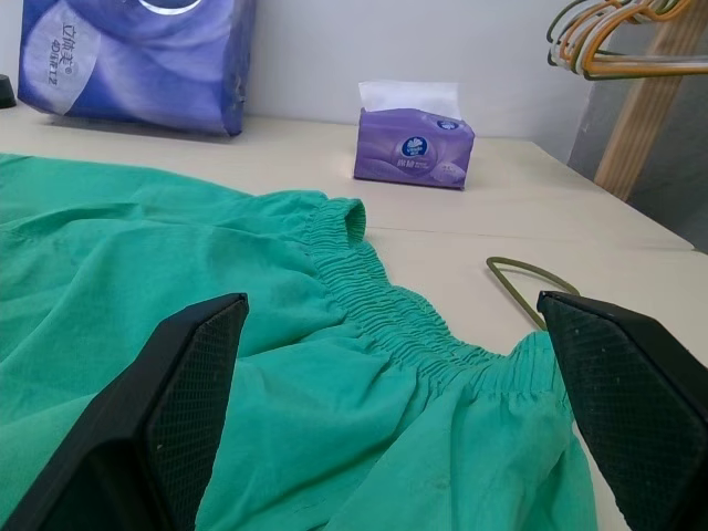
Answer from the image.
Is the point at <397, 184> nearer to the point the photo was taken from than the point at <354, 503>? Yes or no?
No
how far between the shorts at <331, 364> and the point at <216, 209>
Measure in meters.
0.172 m
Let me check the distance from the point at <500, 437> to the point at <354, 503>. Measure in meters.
0.052 m
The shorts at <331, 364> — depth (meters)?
0.182 m
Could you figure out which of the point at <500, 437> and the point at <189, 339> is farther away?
The point at <500, 437>
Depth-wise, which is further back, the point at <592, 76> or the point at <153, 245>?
The point at <592, 76>
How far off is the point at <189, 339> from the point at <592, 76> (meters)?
0.486 m
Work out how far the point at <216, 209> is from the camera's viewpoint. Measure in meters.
0.307 m
